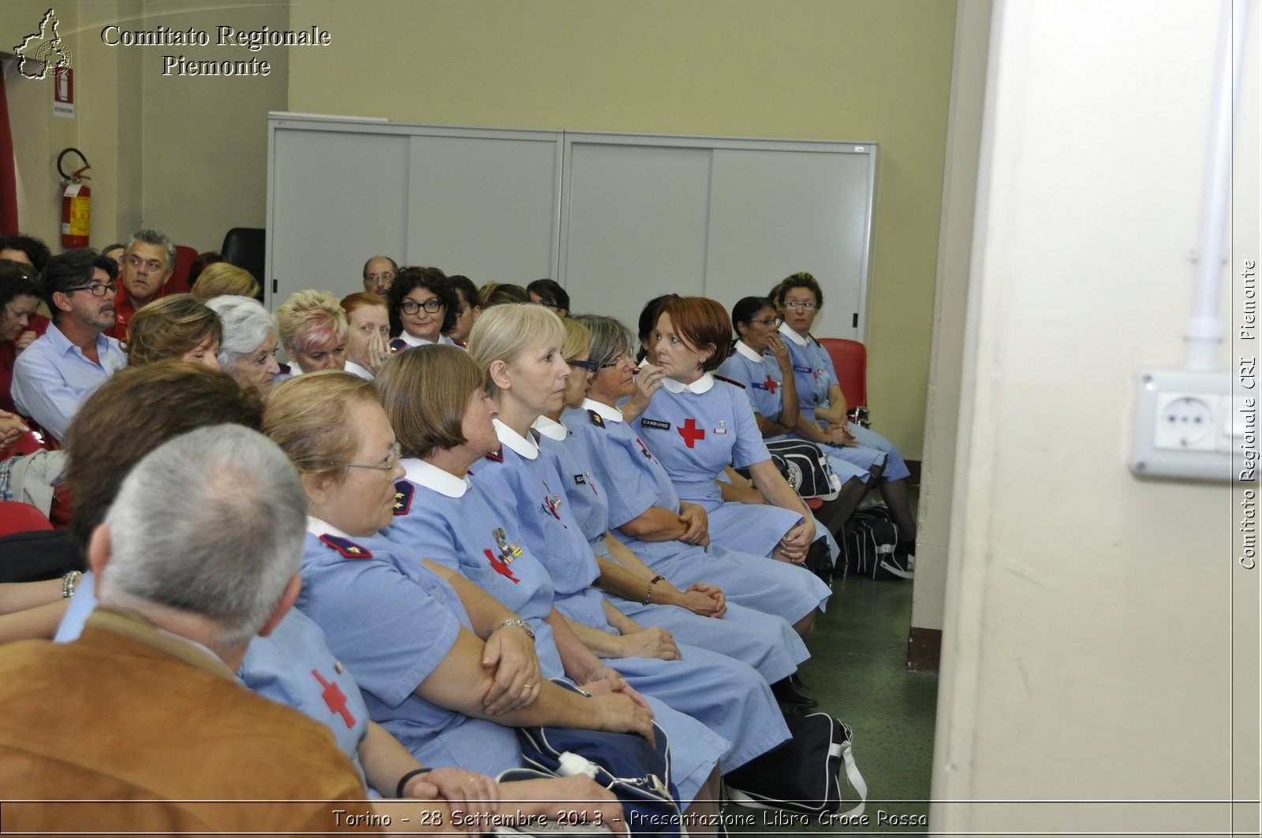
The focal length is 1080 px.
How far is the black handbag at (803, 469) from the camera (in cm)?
449.6
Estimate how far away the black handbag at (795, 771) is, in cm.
250.4
